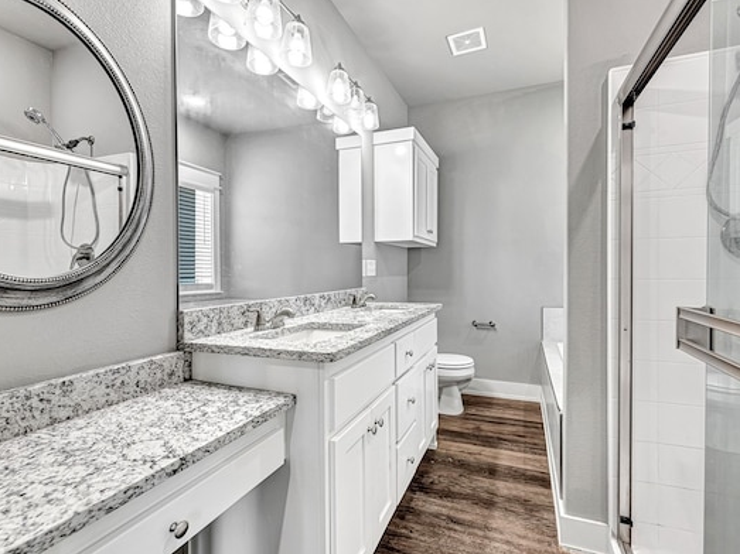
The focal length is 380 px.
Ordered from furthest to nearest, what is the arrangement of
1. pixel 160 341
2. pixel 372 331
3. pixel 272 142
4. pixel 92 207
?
pixel 272 142
pixel 372 331
pixel 160 341
pixel 92 207

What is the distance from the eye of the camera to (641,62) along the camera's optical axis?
4.00 ft

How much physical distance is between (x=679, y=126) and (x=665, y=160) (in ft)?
0.41

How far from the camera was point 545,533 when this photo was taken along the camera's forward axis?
64.1 inches

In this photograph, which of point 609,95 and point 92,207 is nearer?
point 92,207

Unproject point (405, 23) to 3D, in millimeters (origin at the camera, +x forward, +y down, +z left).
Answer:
(2436, -1642, -234)

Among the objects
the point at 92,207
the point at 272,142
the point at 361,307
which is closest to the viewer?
the point at 92,207

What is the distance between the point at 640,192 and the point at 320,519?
1593 mm

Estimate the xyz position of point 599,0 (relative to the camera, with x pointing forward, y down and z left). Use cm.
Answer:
(148, -112, -93)

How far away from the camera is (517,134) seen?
10.6ft

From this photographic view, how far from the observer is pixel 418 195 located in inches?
109

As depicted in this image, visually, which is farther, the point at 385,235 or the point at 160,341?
the point at 385,235

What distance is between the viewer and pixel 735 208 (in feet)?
2.56

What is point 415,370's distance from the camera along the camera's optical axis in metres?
1.95

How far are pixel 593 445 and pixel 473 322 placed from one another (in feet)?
6.28

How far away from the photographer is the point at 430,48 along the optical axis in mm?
2687

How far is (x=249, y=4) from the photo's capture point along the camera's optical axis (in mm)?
1489

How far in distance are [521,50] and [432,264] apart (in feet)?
5.97

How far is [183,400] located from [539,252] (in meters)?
2.92

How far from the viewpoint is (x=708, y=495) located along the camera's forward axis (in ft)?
3.06

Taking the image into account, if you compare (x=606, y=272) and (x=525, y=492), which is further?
(x=525, y=492)

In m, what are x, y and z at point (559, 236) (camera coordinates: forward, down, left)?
(3.10, -0.34, -1.58)

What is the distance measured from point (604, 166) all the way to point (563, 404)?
3.31 ft
